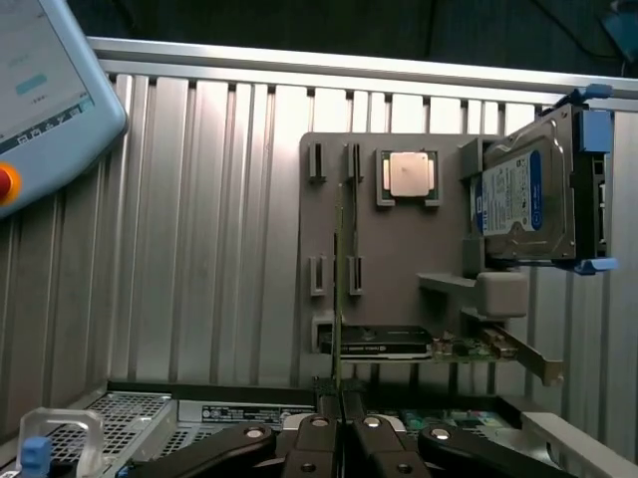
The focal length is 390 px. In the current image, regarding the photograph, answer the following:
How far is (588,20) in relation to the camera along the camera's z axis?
133.4 centimetres

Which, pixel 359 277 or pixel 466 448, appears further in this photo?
pixel 359 277

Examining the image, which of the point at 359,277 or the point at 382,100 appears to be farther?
the point at 382,100

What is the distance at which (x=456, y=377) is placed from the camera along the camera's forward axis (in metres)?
0.397

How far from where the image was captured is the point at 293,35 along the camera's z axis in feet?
4.093

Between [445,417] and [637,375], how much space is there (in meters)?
0.222

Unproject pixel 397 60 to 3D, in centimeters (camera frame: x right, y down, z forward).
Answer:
(8.2, -19.0, 40.3)

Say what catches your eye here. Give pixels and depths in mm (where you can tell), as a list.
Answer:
- processor [409, 174]: 373 mm
- ram [339, 290]
- teach pendant [40, 89]: 349 mm
- blue label [523, 198]: 292 mm
- expansion card [384, 342]: 312 mm

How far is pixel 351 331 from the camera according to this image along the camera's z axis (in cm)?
34.4

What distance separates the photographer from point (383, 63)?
401 millimetres

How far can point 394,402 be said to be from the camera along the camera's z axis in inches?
14.82

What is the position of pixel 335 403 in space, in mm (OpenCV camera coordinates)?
(6, 53, 130)

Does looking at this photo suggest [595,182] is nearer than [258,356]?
Yes

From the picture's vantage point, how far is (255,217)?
0.388 metres

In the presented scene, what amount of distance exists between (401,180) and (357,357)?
6.66 inches

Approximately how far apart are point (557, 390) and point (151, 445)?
38.7cm

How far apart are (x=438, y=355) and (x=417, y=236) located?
11.9cm

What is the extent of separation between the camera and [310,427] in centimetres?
10.6
